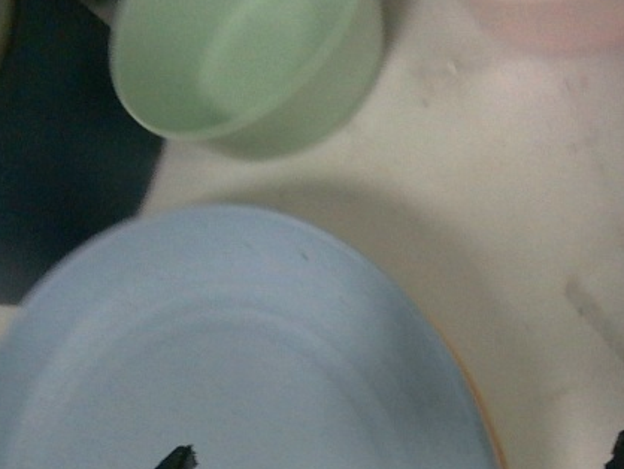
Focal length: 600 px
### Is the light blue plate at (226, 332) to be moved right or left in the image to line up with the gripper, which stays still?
right

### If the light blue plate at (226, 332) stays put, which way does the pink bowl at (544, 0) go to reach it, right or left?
left

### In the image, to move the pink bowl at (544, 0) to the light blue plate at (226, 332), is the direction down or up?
down

